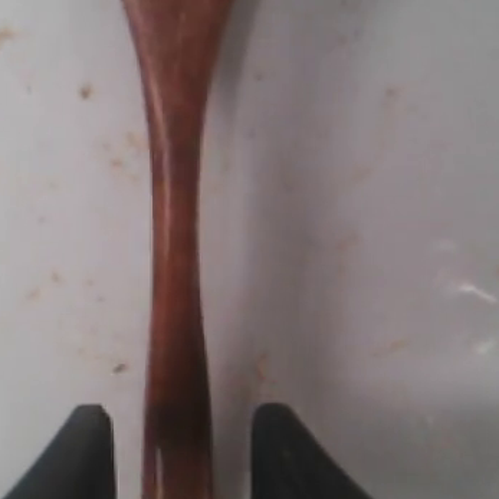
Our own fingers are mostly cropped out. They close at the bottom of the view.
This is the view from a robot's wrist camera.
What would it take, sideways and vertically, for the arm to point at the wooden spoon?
Right 1 mm; up 74 mm.

